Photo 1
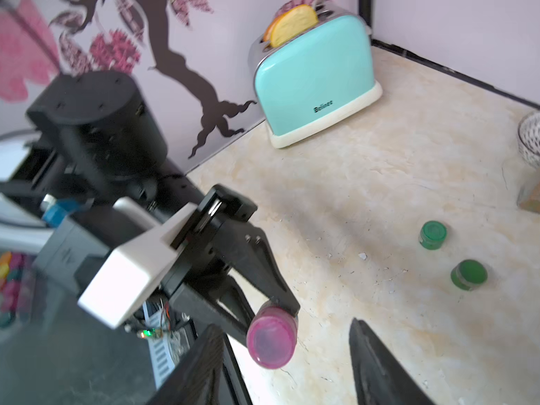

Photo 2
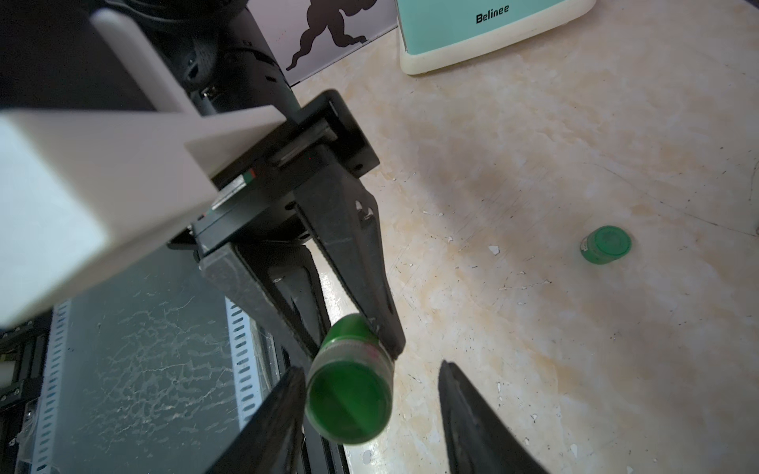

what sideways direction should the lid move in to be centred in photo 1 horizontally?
left
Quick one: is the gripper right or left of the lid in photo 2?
left
